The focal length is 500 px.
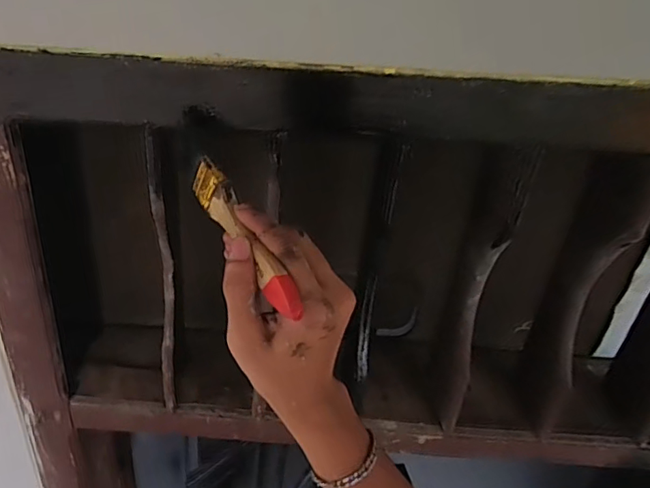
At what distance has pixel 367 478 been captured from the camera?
32.3 cm

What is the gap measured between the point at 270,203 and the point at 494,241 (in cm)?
20.2

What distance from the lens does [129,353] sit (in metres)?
0.610

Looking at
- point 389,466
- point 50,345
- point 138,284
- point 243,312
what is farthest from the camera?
point 138,284

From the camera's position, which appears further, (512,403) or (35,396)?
(512,403)

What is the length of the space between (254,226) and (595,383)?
0.543 m

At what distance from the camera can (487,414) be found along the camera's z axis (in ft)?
1.944

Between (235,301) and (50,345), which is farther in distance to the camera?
(50,345)

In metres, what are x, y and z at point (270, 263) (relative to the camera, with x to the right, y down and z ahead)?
(-0.034, 0.011, 0.290)

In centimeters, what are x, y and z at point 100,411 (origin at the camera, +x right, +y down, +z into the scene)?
(-25.4, 18.9, 52.7)

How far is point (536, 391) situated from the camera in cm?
58.8

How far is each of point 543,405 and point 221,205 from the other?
0.442m

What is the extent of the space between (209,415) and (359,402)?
17.4 cm

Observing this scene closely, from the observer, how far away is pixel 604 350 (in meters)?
0.691

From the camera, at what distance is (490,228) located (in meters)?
0.472

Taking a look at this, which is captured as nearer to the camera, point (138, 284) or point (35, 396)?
point (35, 396)

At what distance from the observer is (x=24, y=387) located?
50.0cm

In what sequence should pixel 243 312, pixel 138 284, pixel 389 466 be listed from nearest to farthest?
1. pixel 243 312
2. pixel 389 466
3. pixel 138 284

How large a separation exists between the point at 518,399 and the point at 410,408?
4.66 inches

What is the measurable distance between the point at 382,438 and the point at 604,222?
1.006 ft

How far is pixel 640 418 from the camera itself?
22.83 inches

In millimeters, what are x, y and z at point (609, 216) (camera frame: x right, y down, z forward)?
(237, -23, 468)

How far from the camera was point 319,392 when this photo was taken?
320mm
